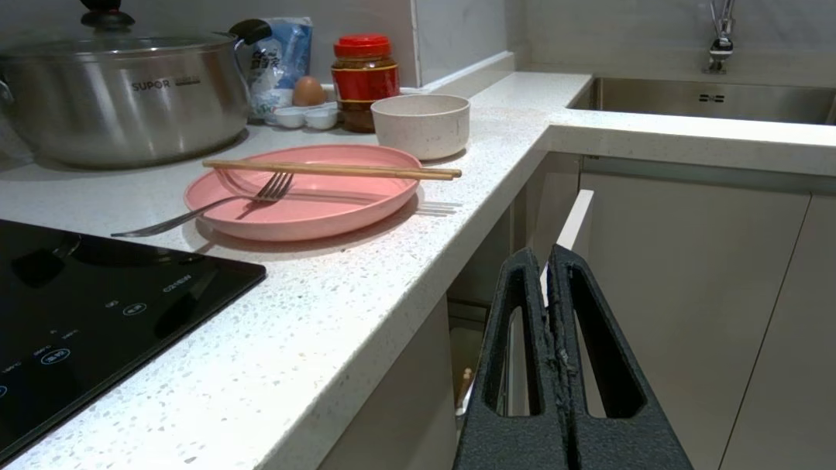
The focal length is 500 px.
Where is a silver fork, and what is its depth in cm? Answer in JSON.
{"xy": [274, 190], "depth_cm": 47.6}
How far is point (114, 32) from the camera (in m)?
0.553
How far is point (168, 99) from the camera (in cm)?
54.2
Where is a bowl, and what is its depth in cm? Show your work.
Pixel: (419, 120)
Edges: (375, 127), (469, 127)
Apparent size = 469 - 375 = 94 px
Real size: about 10.6 cm
Distance from the camera = focal length * real size / apparent size = 500 * 10.6 / 94 = 56.4 cm
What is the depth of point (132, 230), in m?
0.427
